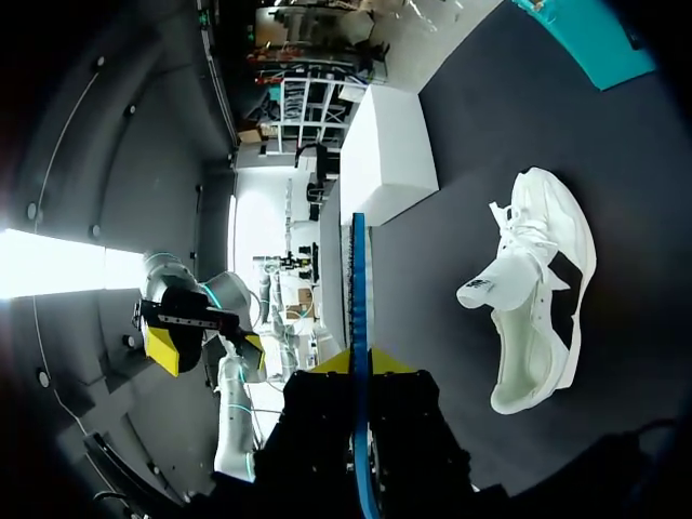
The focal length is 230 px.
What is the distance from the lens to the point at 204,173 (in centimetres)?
383.3

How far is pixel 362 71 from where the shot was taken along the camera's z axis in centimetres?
226.1

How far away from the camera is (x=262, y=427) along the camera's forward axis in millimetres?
3920

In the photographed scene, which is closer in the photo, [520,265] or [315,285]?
[520,265]

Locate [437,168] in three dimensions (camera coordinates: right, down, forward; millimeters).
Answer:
(171, -224, 464)

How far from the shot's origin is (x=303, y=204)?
155.78 inches

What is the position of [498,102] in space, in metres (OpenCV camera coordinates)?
(0.233, -0.279, 0.257)

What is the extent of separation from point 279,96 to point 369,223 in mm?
3180

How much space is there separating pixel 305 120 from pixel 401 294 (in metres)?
4.018

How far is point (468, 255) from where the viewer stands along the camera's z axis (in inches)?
15.51

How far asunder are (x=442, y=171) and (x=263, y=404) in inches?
206.53

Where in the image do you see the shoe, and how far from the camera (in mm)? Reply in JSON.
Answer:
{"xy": [542, 281], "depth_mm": 165}

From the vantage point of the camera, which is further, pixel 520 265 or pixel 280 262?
pixel 280 262

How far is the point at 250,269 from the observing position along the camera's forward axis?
13.272 feet

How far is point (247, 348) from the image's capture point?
206 millimetres

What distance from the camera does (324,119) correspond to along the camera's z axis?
11.421 feet

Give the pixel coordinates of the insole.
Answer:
[358, 303]

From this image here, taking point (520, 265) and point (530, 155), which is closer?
point (520, 265)

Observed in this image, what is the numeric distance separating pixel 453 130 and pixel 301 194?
156.11 inches
